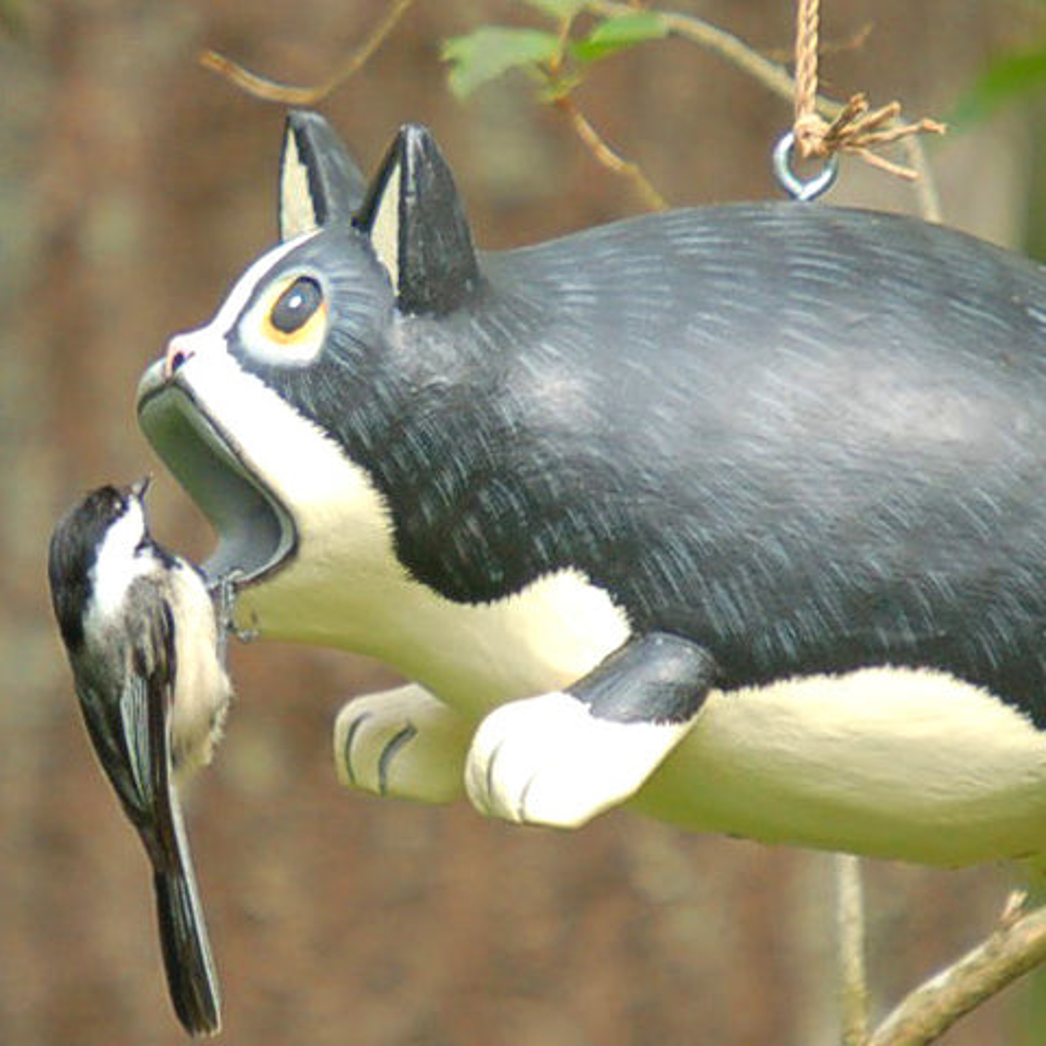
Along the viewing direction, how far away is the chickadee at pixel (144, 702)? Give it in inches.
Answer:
32.7 inches
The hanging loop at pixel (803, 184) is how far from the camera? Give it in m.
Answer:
0.908 meters
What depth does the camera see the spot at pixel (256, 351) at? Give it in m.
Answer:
0.826 meters
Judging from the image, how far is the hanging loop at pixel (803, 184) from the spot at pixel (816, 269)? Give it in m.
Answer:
0.079 meters
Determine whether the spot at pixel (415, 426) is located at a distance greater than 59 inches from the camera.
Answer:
nope
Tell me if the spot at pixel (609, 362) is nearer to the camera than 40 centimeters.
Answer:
nope
